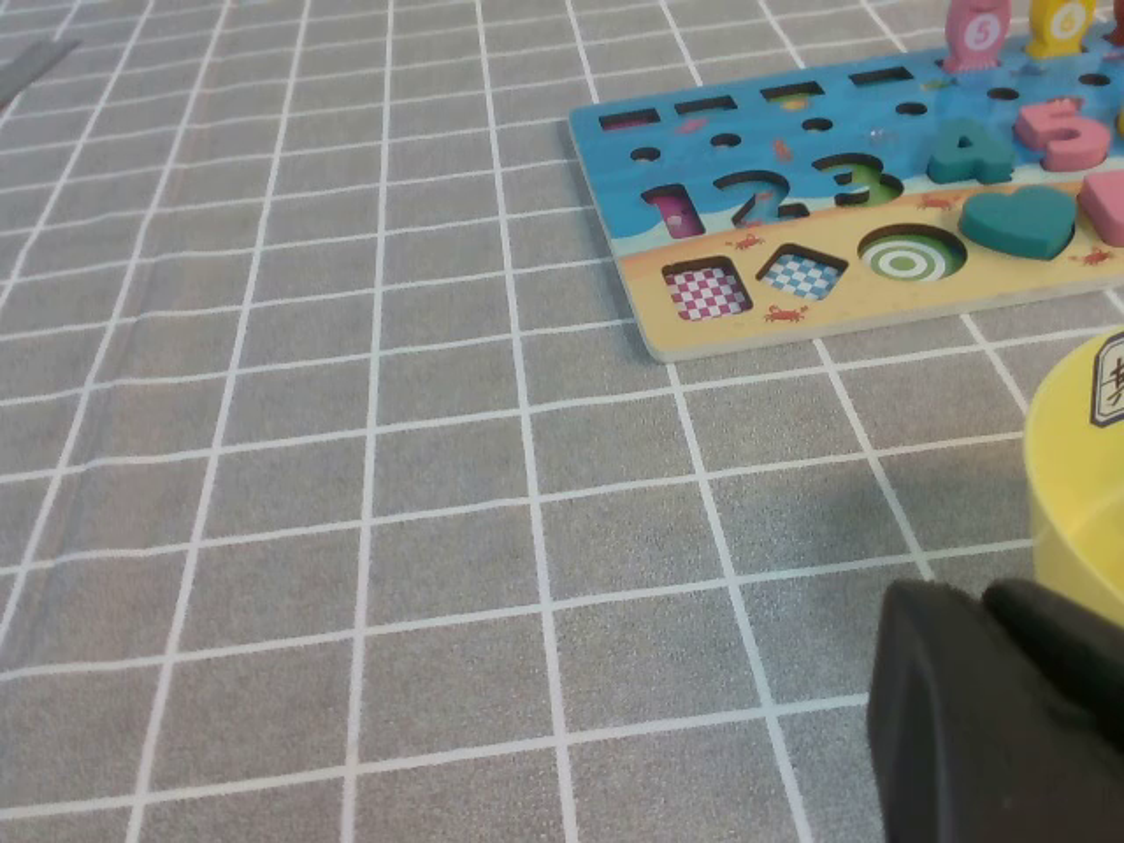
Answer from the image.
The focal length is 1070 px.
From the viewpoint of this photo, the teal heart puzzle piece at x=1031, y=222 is 354 mm away.
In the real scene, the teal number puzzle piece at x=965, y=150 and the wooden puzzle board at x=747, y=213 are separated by 81 mm, point to point.
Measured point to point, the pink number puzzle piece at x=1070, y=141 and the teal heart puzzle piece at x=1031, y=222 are 57 mm apart.
